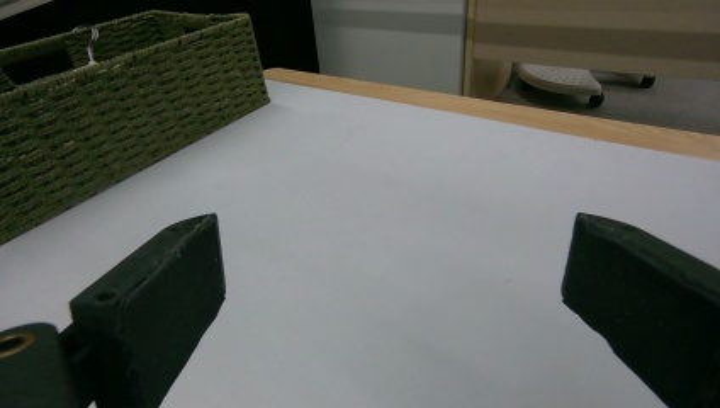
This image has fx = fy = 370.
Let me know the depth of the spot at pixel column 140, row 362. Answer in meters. Approximately 0.063 meters.
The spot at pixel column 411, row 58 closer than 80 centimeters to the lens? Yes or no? no
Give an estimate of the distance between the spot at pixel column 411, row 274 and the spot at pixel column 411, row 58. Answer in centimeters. Around 144.6 centimeters.
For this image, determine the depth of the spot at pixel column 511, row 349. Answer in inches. Depth: 8.4 inches.
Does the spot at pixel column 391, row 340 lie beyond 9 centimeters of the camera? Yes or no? yes
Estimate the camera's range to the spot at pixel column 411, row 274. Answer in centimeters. The camera is 26.6 centimeters from the spot at pixel column 411, row 274.
